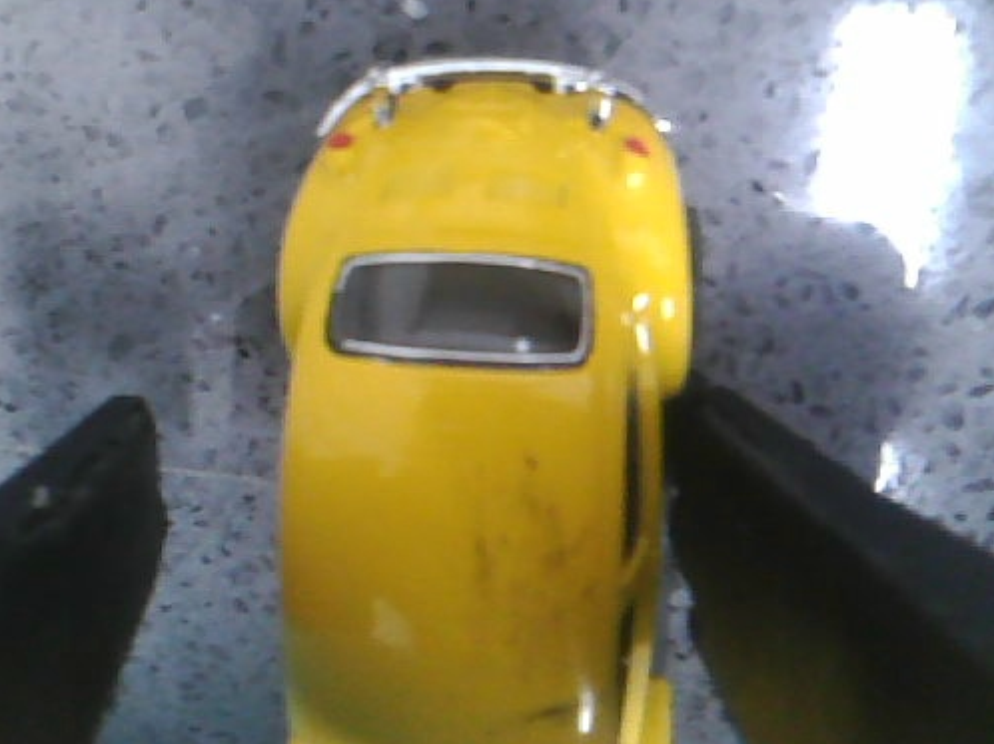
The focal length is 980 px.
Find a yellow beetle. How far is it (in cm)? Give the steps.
Pixel: (484, 274)
Edges: (288, 402), (659, 402)
Apparent span = 659 - 288 = 371 px
Actual span ~ 3.5 cm
Distance from the camera = focal length * actual span / apparent span = 980 * 3.5 / 371 = 9.2 cm
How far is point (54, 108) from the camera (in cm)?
12.9
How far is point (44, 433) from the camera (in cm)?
14.1
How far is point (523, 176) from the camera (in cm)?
9.3
